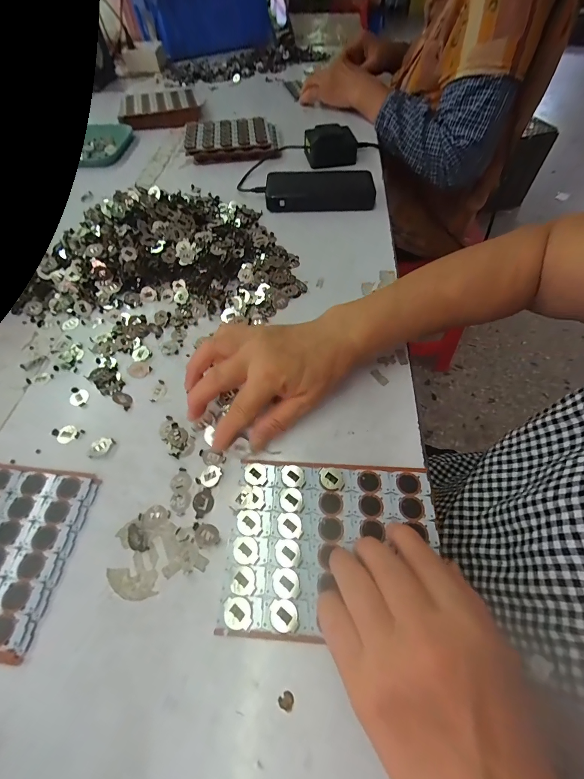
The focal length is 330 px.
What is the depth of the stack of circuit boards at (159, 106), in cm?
63.3
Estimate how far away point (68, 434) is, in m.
0.284
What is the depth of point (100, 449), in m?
0.274
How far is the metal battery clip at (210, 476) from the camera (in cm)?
26.2
